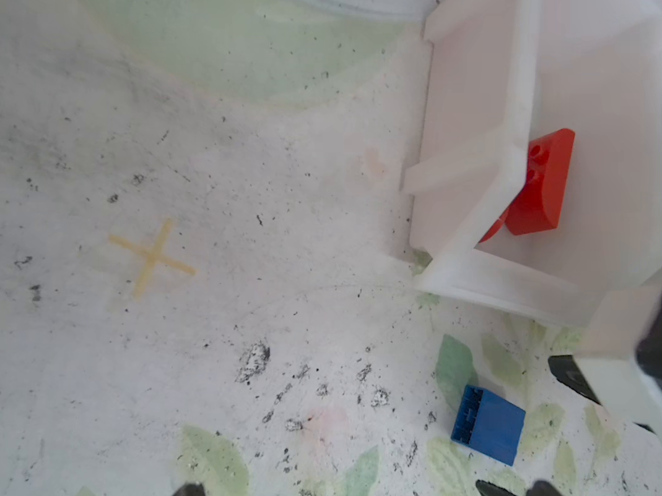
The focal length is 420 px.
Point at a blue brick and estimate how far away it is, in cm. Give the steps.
Position in the image: (489, 425)
Edge pixels: (457, 414), (520, 435)
Size in the image = √((520 - 457)² + (435 - 414)²) = 66 px
Physical size ≈ 4.0 cm
Distance from the camera = focal length × physical size / size in the image = 420 × 4.0 / 66 = 25.5 cm
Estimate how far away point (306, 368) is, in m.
0.19
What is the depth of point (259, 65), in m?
0.19
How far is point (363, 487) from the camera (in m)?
0.20
